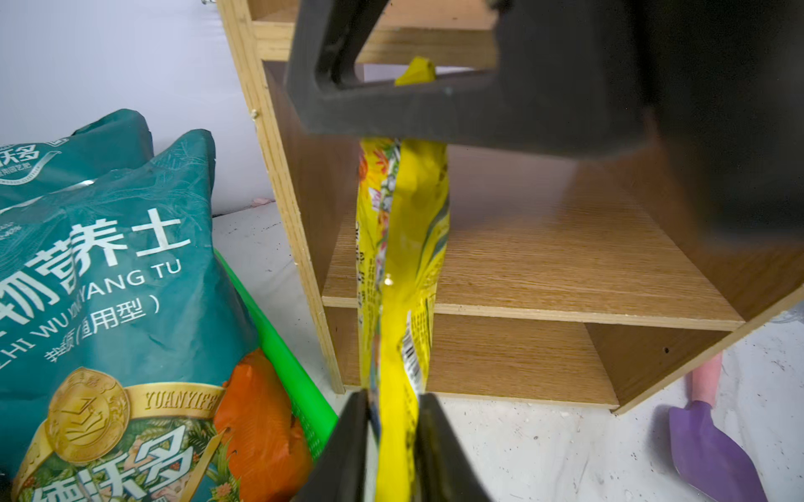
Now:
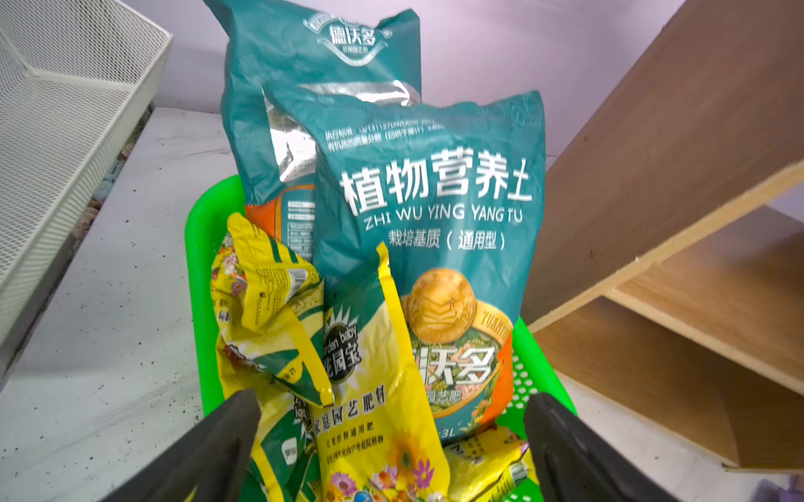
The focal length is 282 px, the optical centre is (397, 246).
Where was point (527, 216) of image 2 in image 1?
[188, 261]
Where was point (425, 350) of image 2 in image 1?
[85, 474]
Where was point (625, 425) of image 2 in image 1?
[495, 416]
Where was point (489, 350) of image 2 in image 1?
[175, 433]
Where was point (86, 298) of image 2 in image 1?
out of view
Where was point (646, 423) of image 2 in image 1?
[519, 402]
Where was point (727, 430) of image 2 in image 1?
[603, 368]
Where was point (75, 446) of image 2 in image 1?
out of view
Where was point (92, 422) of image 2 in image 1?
out of view
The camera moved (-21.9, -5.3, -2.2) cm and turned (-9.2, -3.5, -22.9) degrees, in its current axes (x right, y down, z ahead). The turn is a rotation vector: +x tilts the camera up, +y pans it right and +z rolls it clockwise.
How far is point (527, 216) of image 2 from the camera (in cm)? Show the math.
Match in image 1: (188, 261)
Lens distortion: small
Corrected for the turn = (188, 261) rotated by (9.2, 3.5, 22.9) degrees = (227, 139)
Disparity in x = 227 - 527 = -300 px
Pixels from centre = 227 - 397 = -170 px
Depth = (focal length · move right - pixels from centre · move ahead) / disparity = (282 · (-21.9) - (-170) · (-2.2)) / (-300) = (-6175.8 - 374) / (-300) = -6549.8 / (-300) = 21.8 cm
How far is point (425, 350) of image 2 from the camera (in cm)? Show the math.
Match in image 1: (85, 474)
Lens distortion: small, but non-square pixels can throw off triangulation
Estimated depth ≈ 20.7 cm
